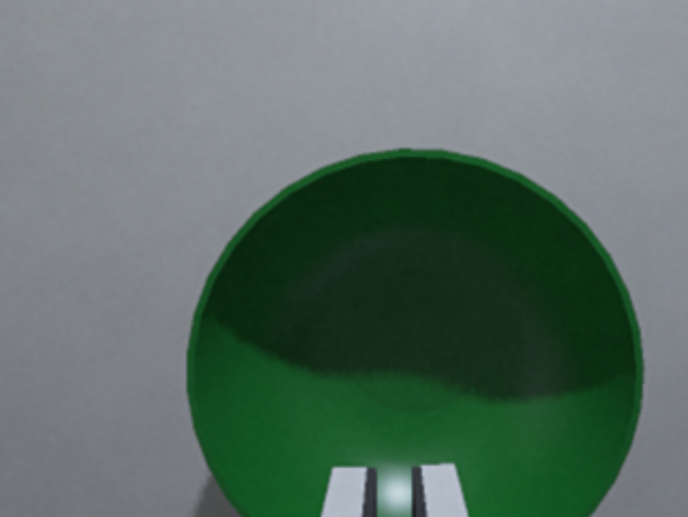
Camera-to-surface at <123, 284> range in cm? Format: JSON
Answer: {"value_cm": 26.6}
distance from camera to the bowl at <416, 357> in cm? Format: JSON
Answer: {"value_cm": 24.4}
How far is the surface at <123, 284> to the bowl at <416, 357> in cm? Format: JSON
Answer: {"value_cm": 15.2}
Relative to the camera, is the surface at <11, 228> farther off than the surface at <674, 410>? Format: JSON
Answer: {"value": true}
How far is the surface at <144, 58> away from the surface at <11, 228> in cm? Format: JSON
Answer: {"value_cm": 10.8}
